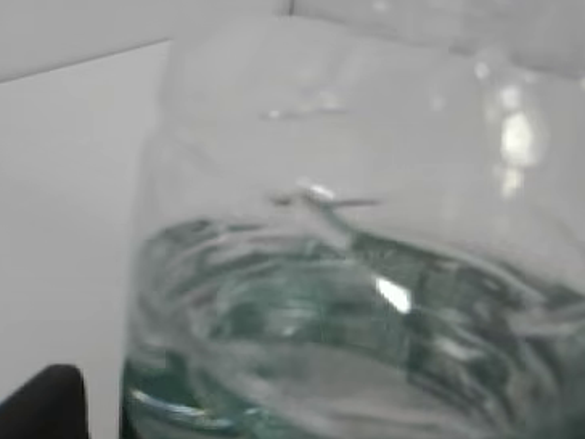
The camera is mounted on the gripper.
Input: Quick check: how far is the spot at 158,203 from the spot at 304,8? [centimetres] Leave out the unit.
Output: 45.3
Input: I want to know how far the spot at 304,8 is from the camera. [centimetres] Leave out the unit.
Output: 73.2
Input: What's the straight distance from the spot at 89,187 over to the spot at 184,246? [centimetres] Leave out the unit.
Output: 6.3
